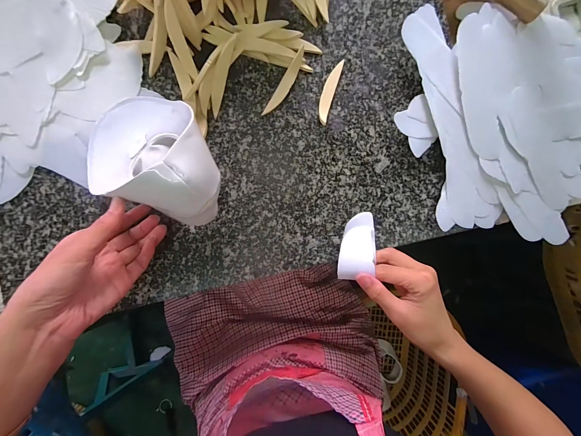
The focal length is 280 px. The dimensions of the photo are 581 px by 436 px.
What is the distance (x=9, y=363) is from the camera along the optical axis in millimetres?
210

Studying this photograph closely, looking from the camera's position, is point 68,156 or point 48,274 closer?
point 48,274

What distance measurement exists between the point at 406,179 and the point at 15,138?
465 millimetres

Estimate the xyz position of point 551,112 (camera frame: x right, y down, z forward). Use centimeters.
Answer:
(31.3, -12.6, 32.6)

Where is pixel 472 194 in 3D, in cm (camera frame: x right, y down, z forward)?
(22.2, -2.9, 33.3)

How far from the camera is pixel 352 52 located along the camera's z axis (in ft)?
1.118

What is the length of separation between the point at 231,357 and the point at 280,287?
0.136 m

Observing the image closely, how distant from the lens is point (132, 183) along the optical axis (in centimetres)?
24.6

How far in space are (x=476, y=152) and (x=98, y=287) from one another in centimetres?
43.3

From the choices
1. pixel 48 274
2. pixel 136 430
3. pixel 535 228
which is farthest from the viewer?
pixel 136 430

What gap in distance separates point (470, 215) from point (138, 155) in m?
0.399

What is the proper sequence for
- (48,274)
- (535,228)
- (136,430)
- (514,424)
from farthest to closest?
(136,430), (535,228), (514,424), (48,274)

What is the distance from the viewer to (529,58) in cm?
32.9

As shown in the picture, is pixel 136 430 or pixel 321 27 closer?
pixel 321 27

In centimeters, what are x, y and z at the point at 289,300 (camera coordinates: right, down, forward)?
(-0.2, 14.1, 47.7)

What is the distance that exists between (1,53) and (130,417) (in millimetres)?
1172

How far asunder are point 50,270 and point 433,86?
16.53 inches

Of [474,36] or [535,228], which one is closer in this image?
[474,36]

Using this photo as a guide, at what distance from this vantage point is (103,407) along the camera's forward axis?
91.9cm

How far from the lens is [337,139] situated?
34.1cm

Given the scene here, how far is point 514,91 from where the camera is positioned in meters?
0.320

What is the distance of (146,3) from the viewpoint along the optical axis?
0.292m

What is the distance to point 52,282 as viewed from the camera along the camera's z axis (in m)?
0.222
